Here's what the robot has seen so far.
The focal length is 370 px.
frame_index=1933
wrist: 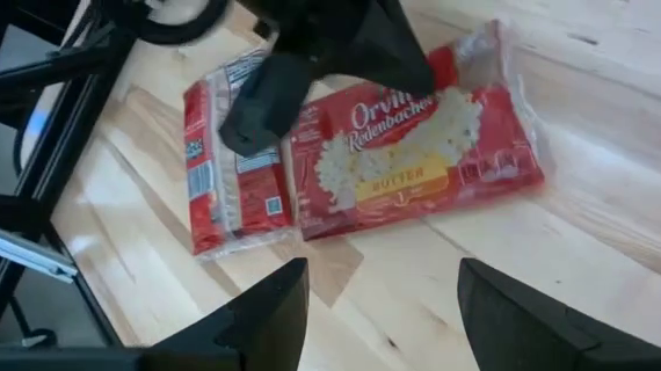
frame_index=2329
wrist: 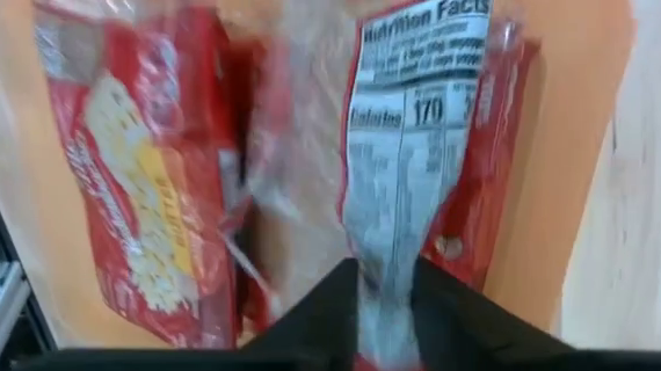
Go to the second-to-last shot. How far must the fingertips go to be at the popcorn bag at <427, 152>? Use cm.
13.5 cm
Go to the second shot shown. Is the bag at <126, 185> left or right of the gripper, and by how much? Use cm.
10.7 cm to the left
